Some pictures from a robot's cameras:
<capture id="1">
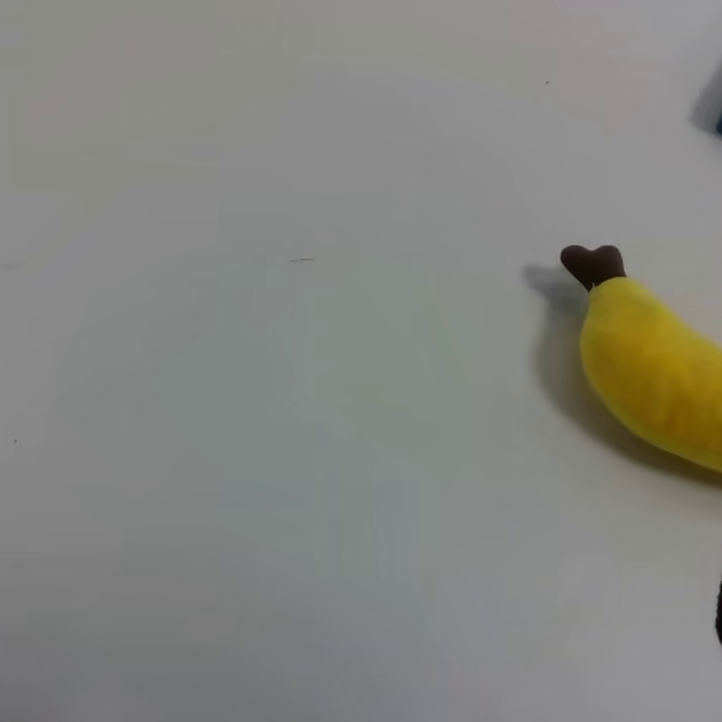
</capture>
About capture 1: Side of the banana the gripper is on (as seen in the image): left
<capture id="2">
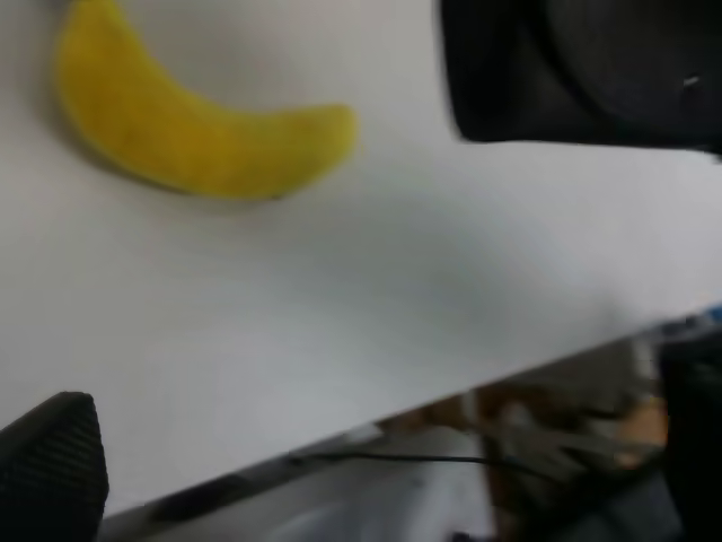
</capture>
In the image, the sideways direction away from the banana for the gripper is right.
